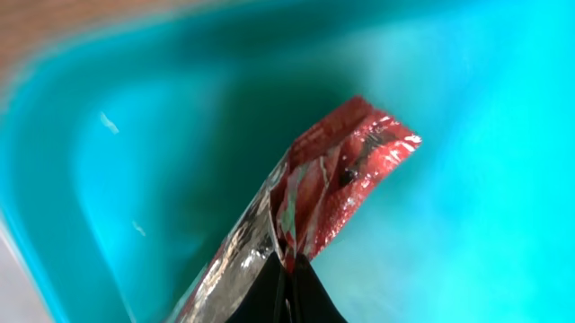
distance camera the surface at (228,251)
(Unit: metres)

Maybe 0.104 metres.

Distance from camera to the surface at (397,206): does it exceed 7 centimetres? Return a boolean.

true

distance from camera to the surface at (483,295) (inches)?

Roughly 4.2 inches.

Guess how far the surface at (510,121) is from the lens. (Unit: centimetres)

I'd say 9.0 centimetres.

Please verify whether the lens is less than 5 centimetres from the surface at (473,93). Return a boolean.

false

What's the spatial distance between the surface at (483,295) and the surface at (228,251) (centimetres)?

Estimated: 9.6 centimetres.

